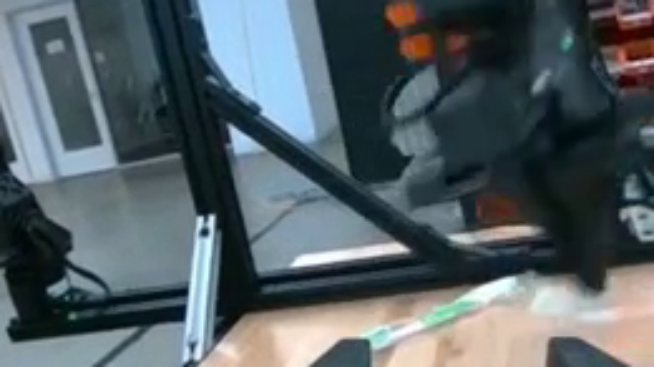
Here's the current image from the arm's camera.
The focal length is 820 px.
Q1. Can you estimate how far the spot at <250, 358> is from the spot at <650, 49>, in feet? No need to be exact. Spell it out.
A1. Six feet.

Q2. quick check: the spot at <79, 66> or the spot at <250, 358> closer to cam?
A2. The spot at <250, 358>.

Q3. Say whether the spot at <632, 164> is located less than 3 feet from the camera that shot this. Return a boolean.
A3. True

Q4. Which has the larger distance to the camera, the spot at <205, 154> or the spot at <41, 99>?
A4. The spot at <41, 99>.

Q5. Compute the depth of the spot at <99, 64> in camera coordinates. Report lengths in feet. No need to be exact. Spell it out.
A5. Seventeen feet.

